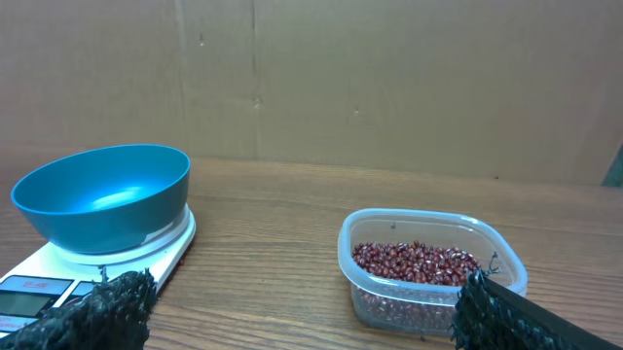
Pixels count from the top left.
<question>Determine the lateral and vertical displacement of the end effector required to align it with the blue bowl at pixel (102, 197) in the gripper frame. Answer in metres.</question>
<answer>0.265 metres left; 0.124 metres down</answer>
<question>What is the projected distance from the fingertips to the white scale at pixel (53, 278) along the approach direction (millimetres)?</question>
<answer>about 166 millimetres</answer>
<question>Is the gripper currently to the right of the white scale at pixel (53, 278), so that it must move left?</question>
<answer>yes</answer>
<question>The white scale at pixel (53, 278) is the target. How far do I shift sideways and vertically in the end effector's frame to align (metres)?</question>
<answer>0.255 metres left; 0.153 metres down</answer>
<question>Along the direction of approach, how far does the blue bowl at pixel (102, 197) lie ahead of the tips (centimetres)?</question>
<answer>about 27.8 centimetres</answer>
